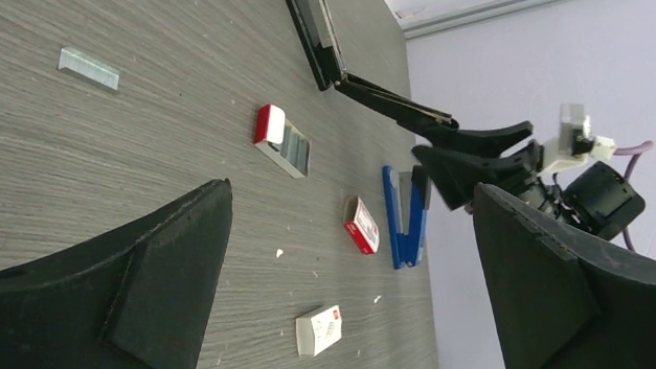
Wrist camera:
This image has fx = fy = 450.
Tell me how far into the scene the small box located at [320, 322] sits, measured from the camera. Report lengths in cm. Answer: 38.9 cm
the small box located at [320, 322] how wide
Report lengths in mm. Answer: 35 mm
